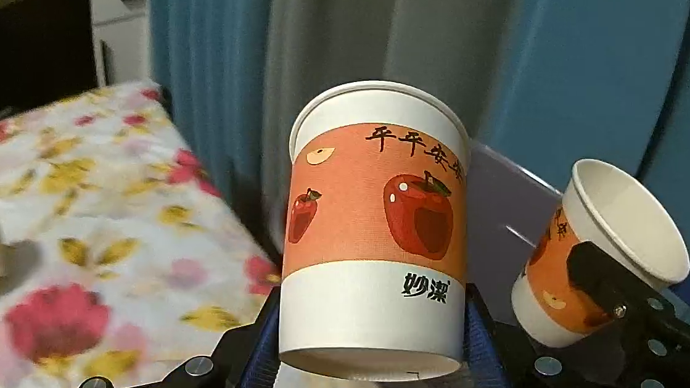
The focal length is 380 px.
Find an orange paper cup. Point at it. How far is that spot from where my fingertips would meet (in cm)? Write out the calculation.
Where the fingertips would meet: pixel (374, 301), depth ≈ 13.1 cm
Orange paper cup: pixel (373, 253), depth ≈ 9.0 cm
Ahead = object depth - fingertip depth = 9.0 - 13.1 = -4.1 cm
Right of the fingertips ≈ 0.0 cm
Down from the fingertips ≈ -2.3 cm
Distance = √(ahead² + right² + down²) = √((-4.1)² + 0.0² + (-2.3)²) = 4.7 cm
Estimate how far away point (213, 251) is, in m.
0.235
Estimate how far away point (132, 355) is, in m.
0.163
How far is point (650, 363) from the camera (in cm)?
7.9
